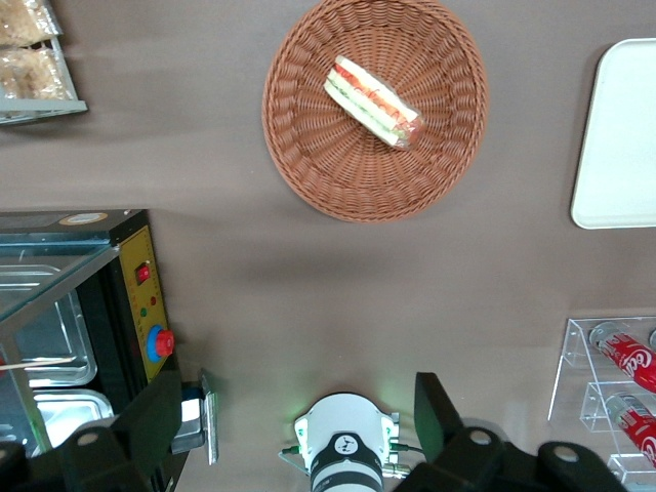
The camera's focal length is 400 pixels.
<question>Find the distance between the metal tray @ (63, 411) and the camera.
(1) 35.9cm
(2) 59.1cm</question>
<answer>(2)</answer>
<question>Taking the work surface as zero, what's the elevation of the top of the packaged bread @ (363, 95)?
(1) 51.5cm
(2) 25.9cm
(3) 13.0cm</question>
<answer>(3)</answer>
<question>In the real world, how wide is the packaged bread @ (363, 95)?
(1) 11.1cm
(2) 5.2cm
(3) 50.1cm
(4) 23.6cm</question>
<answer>(2)</answer>
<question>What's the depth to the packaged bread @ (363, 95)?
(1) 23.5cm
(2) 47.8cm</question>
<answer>(2)</answer>
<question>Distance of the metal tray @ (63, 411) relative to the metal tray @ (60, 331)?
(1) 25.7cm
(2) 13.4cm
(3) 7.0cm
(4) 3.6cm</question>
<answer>(2)</answer>
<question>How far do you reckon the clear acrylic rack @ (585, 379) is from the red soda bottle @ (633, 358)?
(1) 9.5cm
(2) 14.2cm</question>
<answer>(2)</answer>
